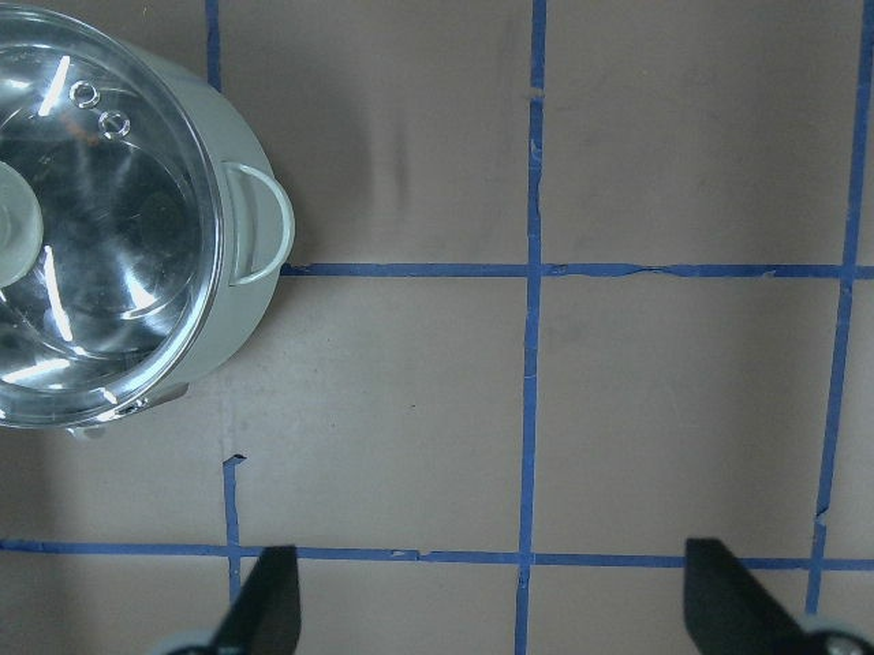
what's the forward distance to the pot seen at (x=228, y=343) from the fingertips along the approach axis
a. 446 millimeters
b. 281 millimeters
b
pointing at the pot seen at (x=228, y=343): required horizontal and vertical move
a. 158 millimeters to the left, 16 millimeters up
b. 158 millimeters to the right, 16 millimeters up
a
